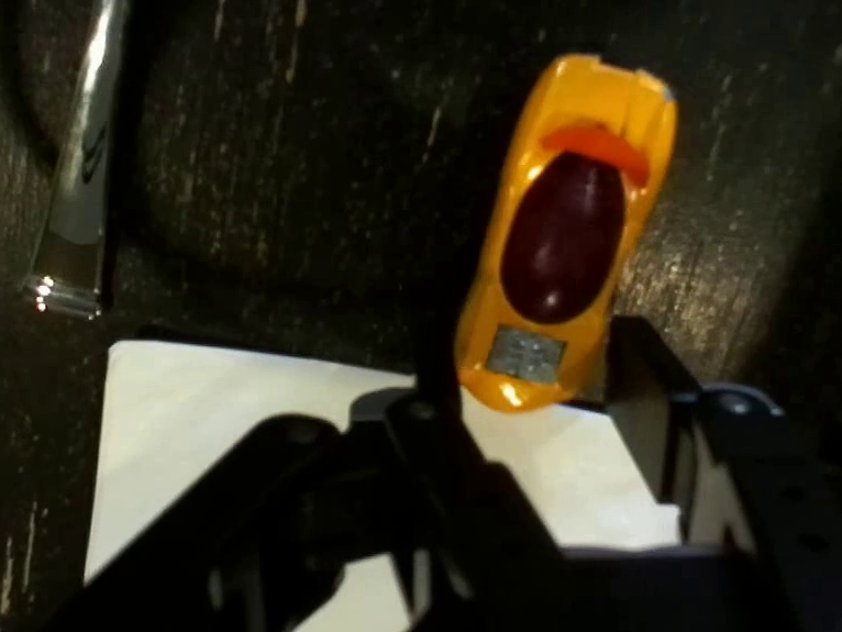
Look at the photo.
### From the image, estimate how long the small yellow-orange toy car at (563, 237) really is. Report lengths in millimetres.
about 66 mm

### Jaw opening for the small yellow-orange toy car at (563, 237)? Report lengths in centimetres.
about 2.6 cm

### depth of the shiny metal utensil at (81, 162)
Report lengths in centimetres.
about 16.3 cm

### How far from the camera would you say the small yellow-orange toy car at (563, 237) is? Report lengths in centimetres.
about 14.3 cm

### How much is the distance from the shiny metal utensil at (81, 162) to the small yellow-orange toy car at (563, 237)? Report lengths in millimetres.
about 96 mm

